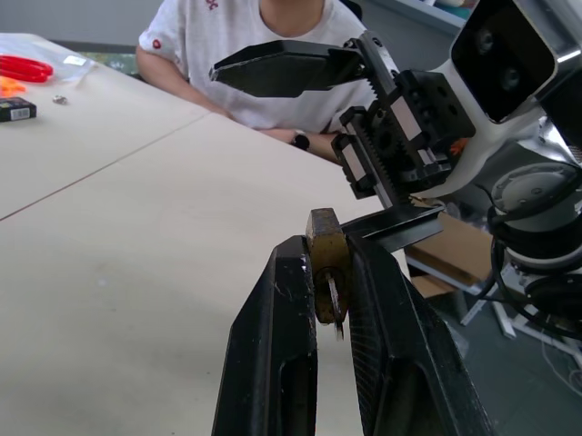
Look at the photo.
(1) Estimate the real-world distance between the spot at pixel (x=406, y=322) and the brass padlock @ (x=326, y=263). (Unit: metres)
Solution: About 0.032 metres.
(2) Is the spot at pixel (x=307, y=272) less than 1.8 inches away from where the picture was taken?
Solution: No.
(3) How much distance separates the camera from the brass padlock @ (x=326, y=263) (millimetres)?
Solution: About 92 millimetres.
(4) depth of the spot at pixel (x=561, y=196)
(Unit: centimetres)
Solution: About 20.8 centimetres.
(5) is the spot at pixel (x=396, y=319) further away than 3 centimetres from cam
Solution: Yes.
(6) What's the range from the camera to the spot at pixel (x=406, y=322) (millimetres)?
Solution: About 63 millimetres.
